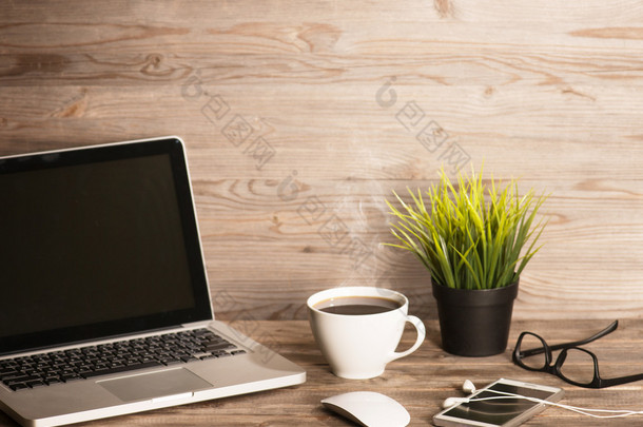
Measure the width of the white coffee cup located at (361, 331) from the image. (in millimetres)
110

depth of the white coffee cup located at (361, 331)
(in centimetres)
110.4

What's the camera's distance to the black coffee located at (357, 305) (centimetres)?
117.0

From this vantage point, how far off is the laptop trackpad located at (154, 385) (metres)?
1.080

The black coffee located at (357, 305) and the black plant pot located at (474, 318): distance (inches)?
4.7

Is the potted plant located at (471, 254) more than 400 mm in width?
No.

